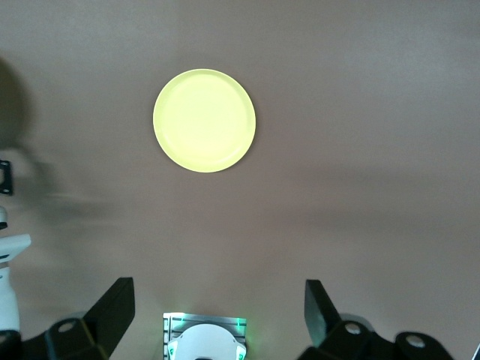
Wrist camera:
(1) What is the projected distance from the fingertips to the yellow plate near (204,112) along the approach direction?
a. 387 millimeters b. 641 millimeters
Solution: a
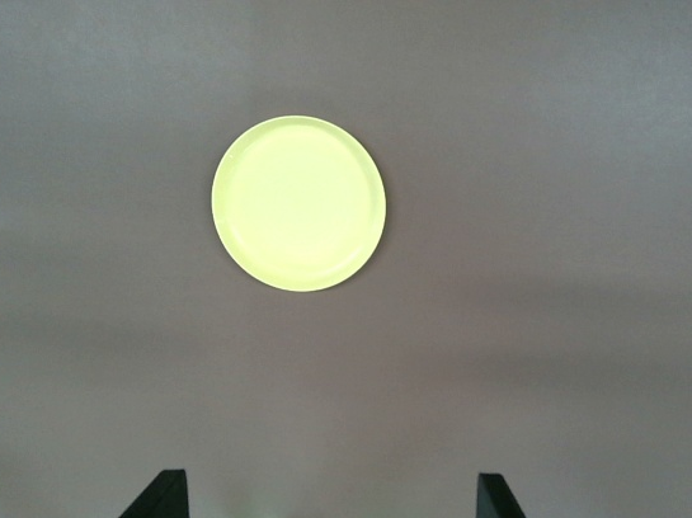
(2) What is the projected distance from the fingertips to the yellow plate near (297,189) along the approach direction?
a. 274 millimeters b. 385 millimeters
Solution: b
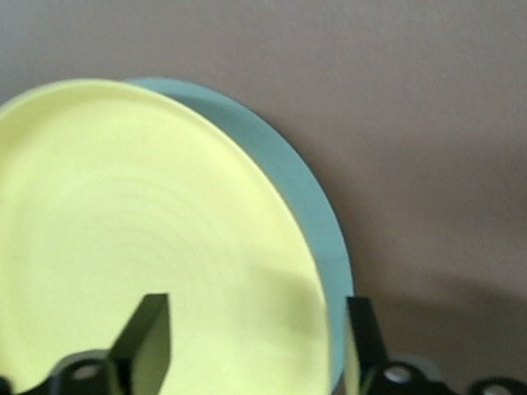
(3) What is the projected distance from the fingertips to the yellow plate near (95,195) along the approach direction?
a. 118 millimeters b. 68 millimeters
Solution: b
